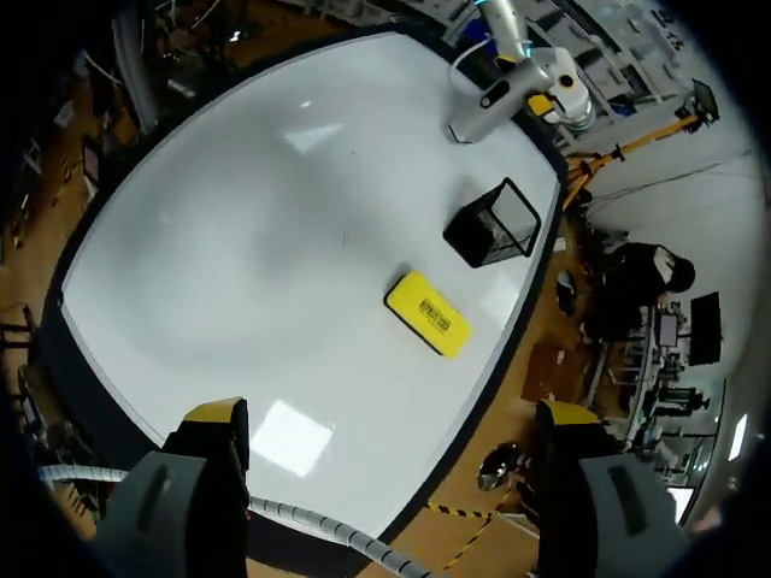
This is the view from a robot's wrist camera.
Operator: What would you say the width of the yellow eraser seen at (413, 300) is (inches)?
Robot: Probably around 2.1 in.
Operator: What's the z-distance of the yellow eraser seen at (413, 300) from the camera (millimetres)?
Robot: About 283 mm from the camera.
